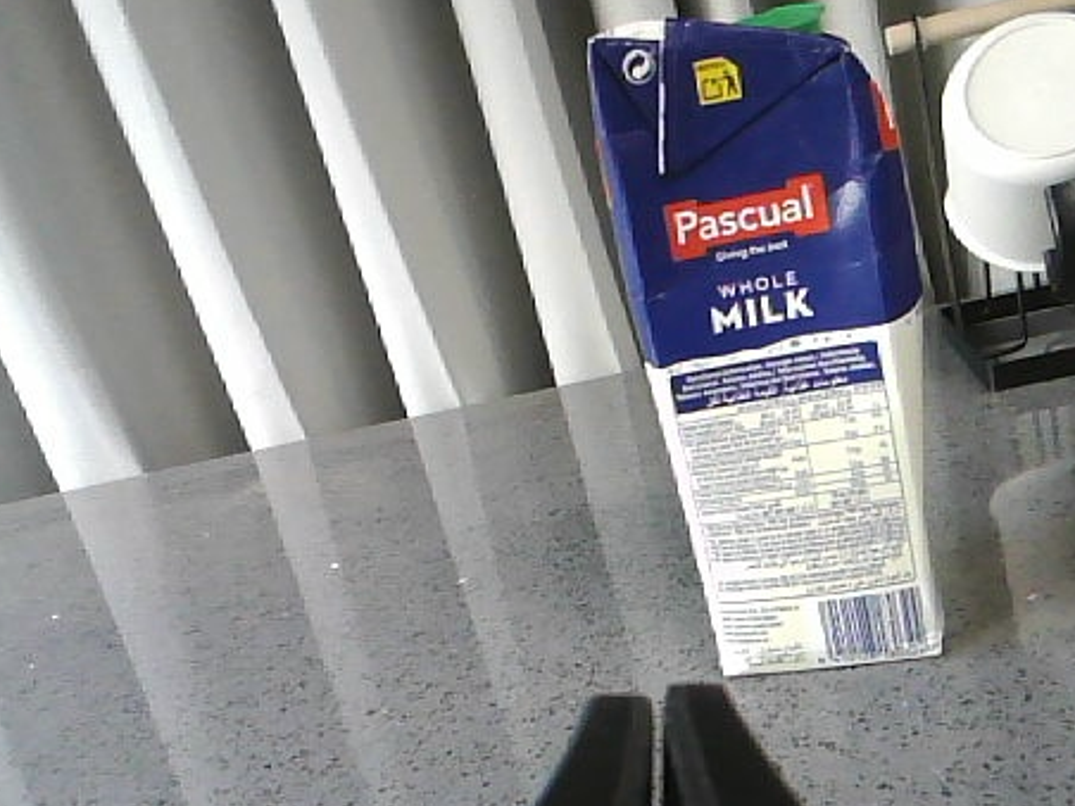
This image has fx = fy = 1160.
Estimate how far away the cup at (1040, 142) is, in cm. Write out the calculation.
Actual size ≈ 11.9 cm
Opposite edges: (1027, 270), (1054, 12)
Size in the image = √((1054 − 1027)² + (270 − 12)²) = 259 px
Distance from the camera = focal length × actual size ÷ size in the image = 1160 × 11.9 ÷ 259 = 53.3 cm
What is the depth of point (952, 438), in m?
0.55
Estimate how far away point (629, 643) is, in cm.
42.6
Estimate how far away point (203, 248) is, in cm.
77.7
